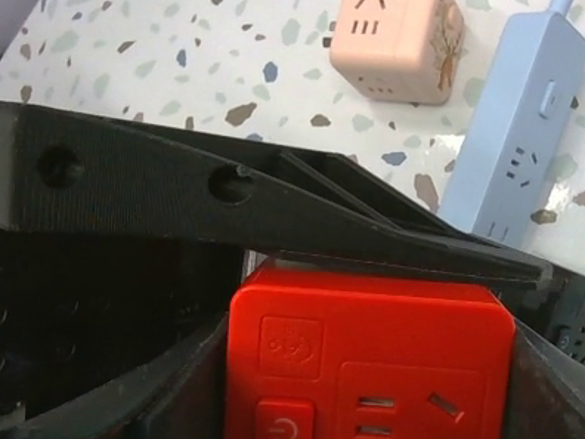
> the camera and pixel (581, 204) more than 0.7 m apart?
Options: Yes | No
No
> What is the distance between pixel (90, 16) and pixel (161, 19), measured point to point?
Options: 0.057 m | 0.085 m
0.085 m
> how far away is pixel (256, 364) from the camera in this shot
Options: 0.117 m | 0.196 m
0.117 m
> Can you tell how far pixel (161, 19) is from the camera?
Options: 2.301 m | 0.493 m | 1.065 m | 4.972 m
0.493 m
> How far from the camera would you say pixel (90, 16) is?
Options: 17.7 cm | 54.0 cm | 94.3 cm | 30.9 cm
54.0 cm
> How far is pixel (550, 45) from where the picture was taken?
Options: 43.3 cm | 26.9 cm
26.9 cm
